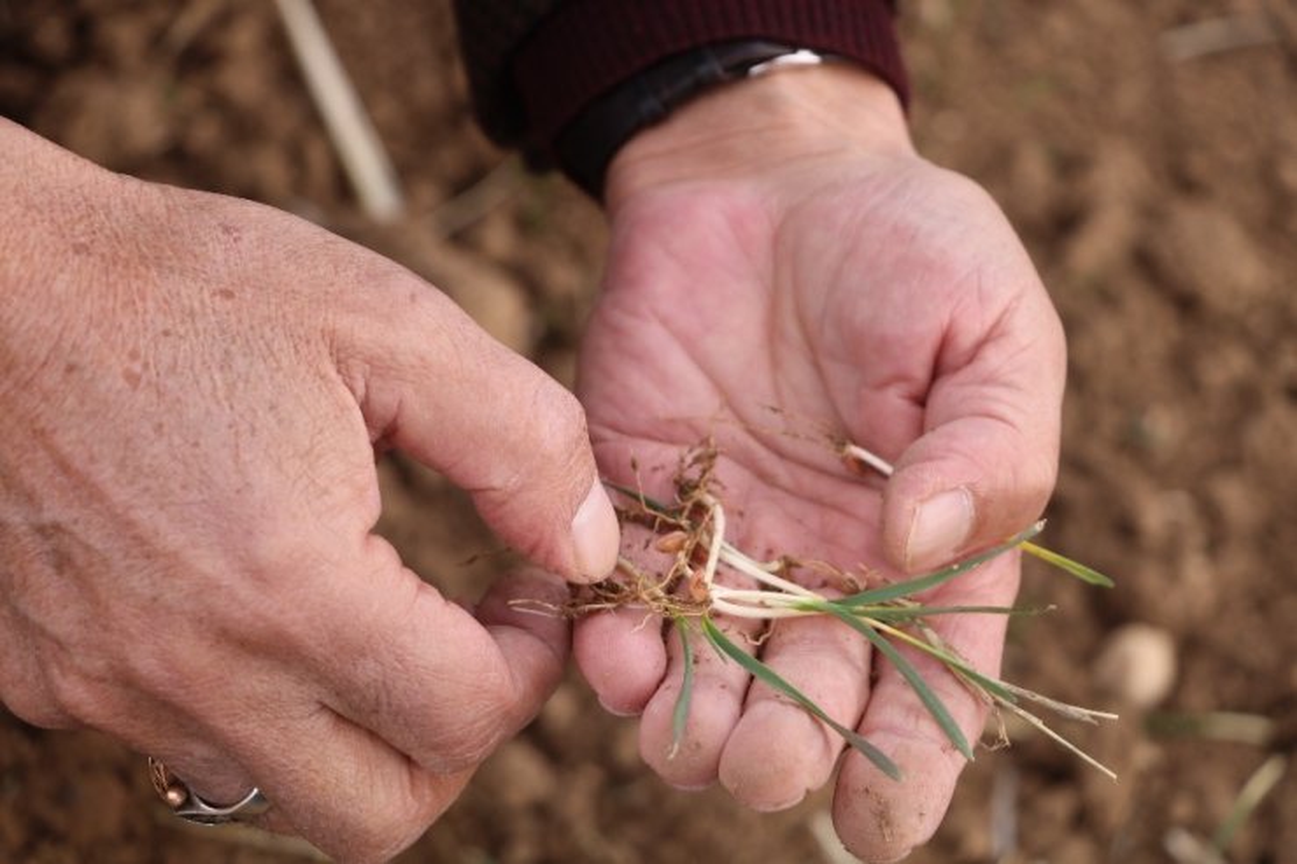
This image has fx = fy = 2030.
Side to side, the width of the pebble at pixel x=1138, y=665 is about 2.2 cm.
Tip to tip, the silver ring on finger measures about 2.3 cm.
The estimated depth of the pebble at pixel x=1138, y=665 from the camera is 55.4 cm.
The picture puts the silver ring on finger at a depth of 40.2 cm.
